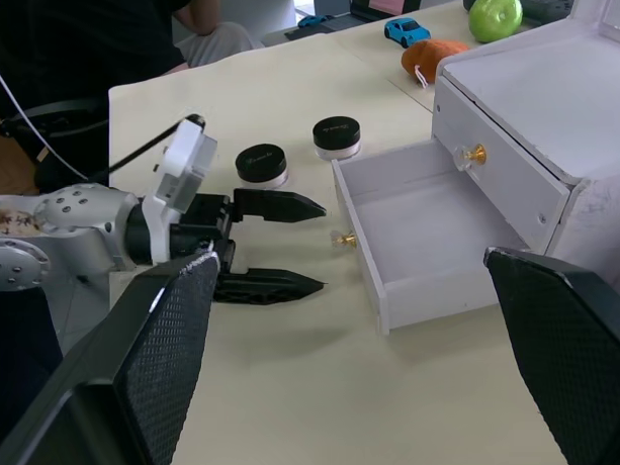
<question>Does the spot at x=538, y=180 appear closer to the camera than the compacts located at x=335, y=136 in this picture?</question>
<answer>Yes</answer>
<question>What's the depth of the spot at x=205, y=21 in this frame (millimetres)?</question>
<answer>Depth: 1197 mm.</answer>
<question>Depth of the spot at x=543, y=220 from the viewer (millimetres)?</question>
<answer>Roughly 216 mm.</answer>
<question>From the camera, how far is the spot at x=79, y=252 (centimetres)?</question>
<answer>The camera is 26.9 cm from the spot at x=79, y=252.</answer>
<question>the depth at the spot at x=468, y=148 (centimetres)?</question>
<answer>Somewhere near 27.4 cm.</answer>
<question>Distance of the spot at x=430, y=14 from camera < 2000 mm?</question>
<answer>Yes</answer>
